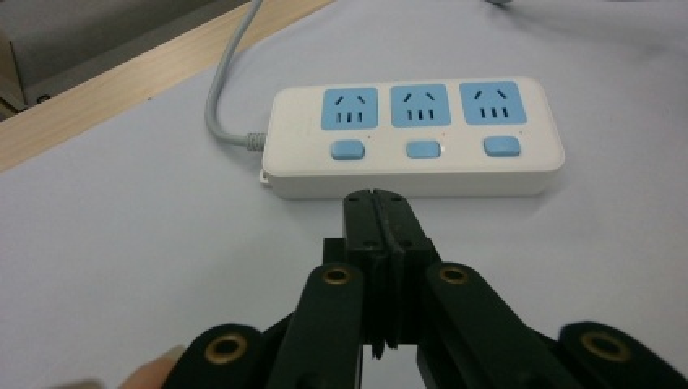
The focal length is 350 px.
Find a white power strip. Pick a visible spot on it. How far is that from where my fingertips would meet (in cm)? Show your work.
Where the fingertips would meet: at (374, 218), depth ≈ 11.4 cm
White power strip: at (448, 136), depth ≈ 20.1 cm
Forward = object depth - fingertip depth = 20.1 - 11.4 = 8.7 cm
Right of the fingertips ≈ 5.0 cm
Down from the fingertips ≈ -4.1 cm
Distance = √(forward² + right² + down²) = √(8.7² + 5.0² + (-4.1)²) = 10.8 cm
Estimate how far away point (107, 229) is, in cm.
22.9
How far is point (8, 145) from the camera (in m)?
0.301
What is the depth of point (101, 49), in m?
1.484
